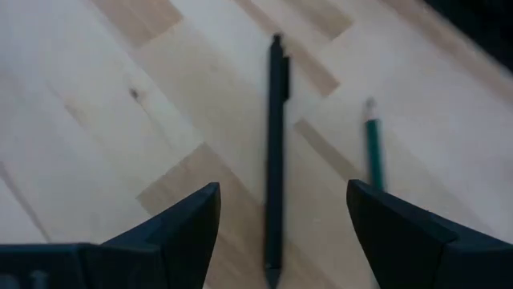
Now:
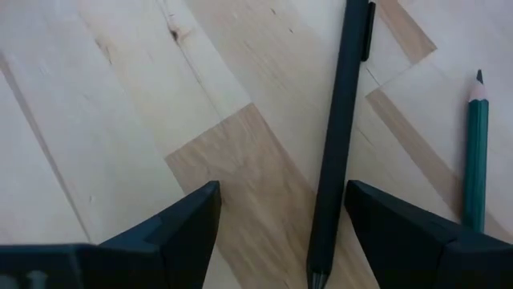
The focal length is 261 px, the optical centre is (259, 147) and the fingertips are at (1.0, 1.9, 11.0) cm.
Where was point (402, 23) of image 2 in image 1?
[313, 68]
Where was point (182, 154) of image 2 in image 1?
[152, 189]
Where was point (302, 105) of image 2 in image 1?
[245, 138]
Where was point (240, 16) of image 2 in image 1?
[189, 74]
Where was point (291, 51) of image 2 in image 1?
[232, 98]
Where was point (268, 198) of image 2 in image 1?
[226, 214]
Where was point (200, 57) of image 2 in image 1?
[158, 109]
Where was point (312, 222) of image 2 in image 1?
[263, 227]
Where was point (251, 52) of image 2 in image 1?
[200, 102]
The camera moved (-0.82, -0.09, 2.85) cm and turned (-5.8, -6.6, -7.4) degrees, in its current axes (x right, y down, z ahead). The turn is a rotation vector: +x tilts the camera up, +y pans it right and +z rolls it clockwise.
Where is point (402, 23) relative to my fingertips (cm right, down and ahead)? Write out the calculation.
Same point in image 1: (313, 68)
Lens distortion: small
Corrected for the turn = (313, 68) rotated by (5.8, 6.6, 7.4) degrees = (360, 45)
Shift in x = 360 − 402 = -42 px
Pixels from centre = 360 − 259 = 101 px
Depth = (focal length × move right − pixels from centre × move ahead) ÷ shift = (261 × (-0.82) − 101 × 2.85) ÷ (-42) = (-214.02 − 287.85) ÷ (-42) = -501.87 ÷ (-42) = 11.9 cm
Right of the camera = (x − centre x) × depth ÷ focal length = (402 − 259) × 11.9 ÷ 261 = 6.5 cm
Down from the camera = (y − centre y) × depth ÷ focal length = (23 − 147) × 11.9 ÷ 261 = -5.7 cm
Offset = (right, down, depth) − fingertips = (6.5, -5.7, 11.9) − (1.0, 1.9, 11.0) = (5.5, -7.6, 0.9) cm
If I closed now, would that point be between the fingertips? no
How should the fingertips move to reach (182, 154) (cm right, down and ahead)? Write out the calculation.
Same point in image 1: (152, 189)
Lens distortion: small
Corrected for the turn = (152, 189) rotated by (5.8, 6.6, 7.4) degrees = (184, 150)
Shift in y = 150 − 154 = -4 px, too small to triangulate
Depth ≈ 10.6 cm
Right of the camera = (x − centre x) × depth ÷ focal length = (182 − 259) × 10.6 ÷ 261 = -3.1 cm
Down from the camera = (y − centre y) × depth ÷ focal length = (154 − 147) × 10.6 ÷ 261 = 0.3 cm
Offset = (right, down, depth) − fingertips = (-3.1, 0.3, 10.6) − (1.0, 1.9, 11.0) = (-4.1, -1.6, -0.4) cm
If I closed now, would that point be between the fingertips? maybe
